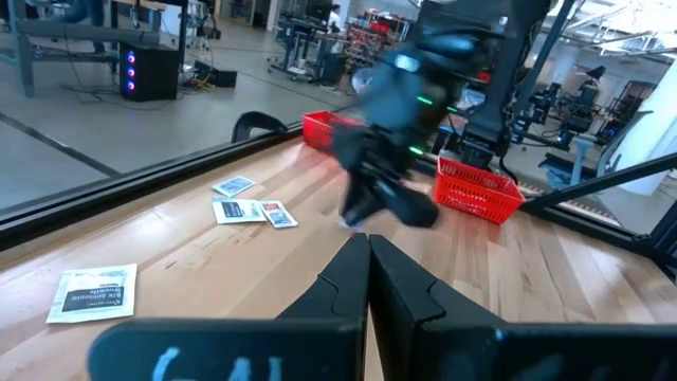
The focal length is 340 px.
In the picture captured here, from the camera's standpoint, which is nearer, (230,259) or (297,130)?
(230,259)

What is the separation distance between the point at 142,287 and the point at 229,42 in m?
4.51

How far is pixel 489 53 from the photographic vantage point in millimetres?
339

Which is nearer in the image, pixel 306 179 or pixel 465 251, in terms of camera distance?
pixel 465 251

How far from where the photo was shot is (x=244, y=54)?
4.17 meters

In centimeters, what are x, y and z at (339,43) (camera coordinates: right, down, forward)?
(-2.7, -170.1, 386.8)

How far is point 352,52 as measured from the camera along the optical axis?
3771mm

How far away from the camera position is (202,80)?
11.380 feet

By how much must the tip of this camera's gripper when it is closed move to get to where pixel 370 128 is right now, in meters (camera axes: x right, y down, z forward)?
(0.019, -0.083, 0.227)

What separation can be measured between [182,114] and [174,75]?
48.3 cm

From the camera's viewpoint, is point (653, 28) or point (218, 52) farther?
point (218, 52)

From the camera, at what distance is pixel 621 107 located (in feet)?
10.39

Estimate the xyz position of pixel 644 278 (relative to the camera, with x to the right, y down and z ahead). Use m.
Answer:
(0.478, 0.134, 0.534)

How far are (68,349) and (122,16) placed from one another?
3535 mm

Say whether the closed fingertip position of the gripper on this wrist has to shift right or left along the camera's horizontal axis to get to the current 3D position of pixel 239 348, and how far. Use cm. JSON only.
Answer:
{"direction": "left", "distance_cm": 2.0}

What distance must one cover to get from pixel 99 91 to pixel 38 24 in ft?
1.78

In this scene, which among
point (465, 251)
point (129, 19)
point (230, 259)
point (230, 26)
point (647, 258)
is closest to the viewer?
point (230, 259)

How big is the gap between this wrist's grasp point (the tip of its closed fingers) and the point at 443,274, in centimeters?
32.8

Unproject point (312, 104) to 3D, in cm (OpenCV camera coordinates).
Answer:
(-32.3, -100.6, 383.8)

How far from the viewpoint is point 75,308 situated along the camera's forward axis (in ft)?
0.80

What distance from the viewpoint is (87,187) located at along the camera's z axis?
0.36 meters

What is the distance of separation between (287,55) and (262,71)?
602 mm

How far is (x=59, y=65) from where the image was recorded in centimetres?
307.6

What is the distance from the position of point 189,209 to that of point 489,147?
549mm

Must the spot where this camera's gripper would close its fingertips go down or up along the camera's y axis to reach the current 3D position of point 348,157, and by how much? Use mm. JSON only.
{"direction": "up", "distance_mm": 57}

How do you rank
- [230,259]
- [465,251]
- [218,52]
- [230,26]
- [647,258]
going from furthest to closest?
[230,26] → [218,52] → [647,258] → [465,251] → [230,259]

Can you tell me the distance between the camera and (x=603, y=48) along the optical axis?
3.09m
